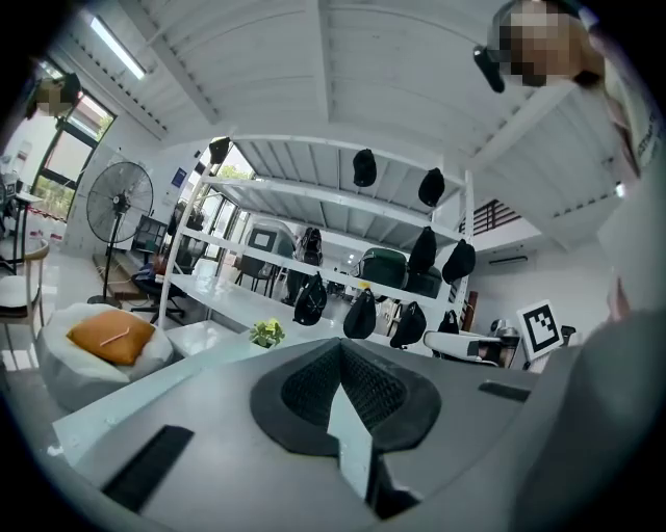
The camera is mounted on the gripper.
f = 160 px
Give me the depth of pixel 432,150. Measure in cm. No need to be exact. about 140 cm
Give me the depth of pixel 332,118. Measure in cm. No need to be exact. about 149 cm
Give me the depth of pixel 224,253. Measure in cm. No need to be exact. about 145 cm
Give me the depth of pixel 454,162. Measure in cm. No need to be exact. about 135 cm
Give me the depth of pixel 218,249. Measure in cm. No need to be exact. about 463 cm
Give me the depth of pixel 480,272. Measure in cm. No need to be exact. about 377 cm
